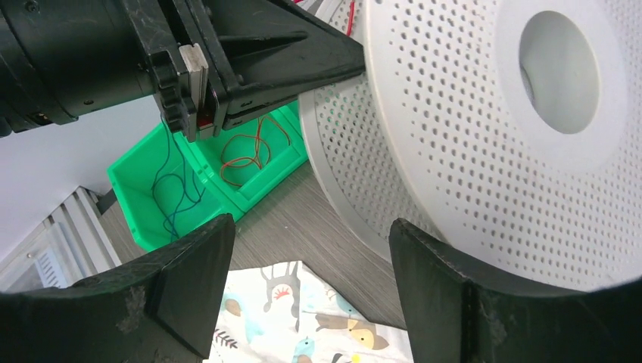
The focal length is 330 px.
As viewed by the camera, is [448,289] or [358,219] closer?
[448,289]

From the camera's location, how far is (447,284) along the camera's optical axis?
86 mm

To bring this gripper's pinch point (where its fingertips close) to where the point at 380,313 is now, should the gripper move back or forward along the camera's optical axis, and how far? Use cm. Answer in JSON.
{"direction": "forward", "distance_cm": 21.1}

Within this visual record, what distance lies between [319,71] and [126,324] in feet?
0.398

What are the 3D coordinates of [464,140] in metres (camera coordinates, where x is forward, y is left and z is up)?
(0.109, -0.049, 0.015)

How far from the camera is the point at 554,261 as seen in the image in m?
0.126

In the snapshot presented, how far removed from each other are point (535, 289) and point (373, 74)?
70 millimetres

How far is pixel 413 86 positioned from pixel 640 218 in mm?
134

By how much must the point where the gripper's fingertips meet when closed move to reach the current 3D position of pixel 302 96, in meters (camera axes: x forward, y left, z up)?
(0.005, 0.004, 0.060)

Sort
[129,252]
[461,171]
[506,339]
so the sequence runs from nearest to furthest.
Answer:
[506,339], [461,171], [129,252]

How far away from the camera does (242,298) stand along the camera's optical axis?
41.2 cm

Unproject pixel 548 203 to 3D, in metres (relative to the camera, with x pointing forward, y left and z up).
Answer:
(0.126, -0.090, -0.007)

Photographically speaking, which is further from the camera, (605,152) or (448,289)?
(605,152)

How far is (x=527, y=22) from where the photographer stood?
0.133m

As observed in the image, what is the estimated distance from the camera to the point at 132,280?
3.05 inches

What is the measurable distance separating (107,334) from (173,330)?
30 millimetres

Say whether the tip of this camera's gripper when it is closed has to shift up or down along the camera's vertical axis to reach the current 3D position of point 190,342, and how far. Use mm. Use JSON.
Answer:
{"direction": "down", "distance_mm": 31}

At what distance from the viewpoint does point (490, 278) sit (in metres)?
0.078

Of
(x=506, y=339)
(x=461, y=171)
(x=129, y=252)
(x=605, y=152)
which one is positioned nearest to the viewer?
(x=506, y=339)

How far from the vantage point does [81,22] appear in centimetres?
10.8

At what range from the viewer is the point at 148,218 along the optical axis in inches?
17.73

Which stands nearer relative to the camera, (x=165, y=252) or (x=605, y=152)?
(x=165, y=252)

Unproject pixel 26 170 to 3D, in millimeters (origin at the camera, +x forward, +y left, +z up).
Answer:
(517, 464, 24)

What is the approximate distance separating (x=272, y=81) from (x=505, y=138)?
0.092 metres

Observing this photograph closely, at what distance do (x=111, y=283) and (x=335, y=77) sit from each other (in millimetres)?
122

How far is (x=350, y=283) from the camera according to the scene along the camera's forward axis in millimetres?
382

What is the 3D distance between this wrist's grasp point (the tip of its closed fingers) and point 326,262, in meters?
0.262
